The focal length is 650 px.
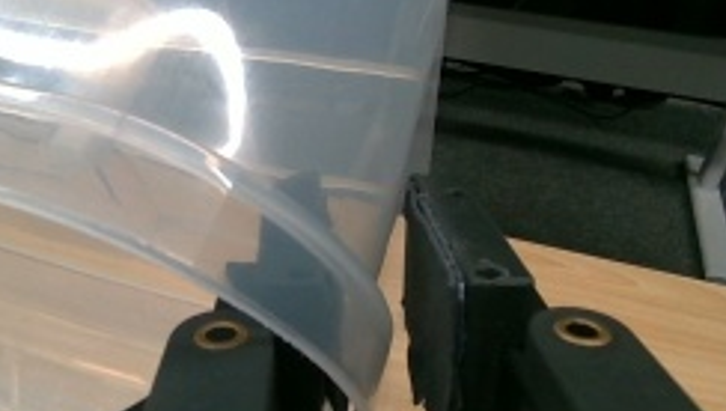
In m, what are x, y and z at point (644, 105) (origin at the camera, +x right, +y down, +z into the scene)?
(0.856, -0.308, 2.042)

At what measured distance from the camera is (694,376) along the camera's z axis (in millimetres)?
413

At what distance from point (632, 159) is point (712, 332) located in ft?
4.840

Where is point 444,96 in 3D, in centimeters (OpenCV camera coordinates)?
(25.2, -34.2, 204.3)

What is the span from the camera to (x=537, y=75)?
2072 millimetres

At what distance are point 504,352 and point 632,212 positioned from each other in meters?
1.685

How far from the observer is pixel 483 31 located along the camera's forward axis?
164.7cm

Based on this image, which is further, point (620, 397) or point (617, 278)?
point (617, 278)

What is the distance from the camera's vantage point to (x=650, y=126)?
196.4 centimetres

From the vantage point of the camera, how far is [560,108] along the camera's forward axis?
2024mm

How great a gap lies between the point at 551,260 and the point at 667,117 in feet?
5.700

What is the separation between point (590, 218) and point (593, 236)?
0.220 feet

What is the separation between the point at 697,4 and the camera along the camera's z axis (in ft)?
5.675

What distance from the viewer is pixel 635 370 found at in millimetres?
66

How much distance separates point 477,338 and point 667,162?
1927mm

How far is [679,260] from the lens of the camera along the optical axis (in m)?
1.504

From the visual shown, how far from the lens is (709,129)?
6.465 ft

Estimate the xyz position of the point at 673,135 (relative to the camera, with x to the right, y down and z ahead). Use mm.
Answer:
(891, -204, 1930)

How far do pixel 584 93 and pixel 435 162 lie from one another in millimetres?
641
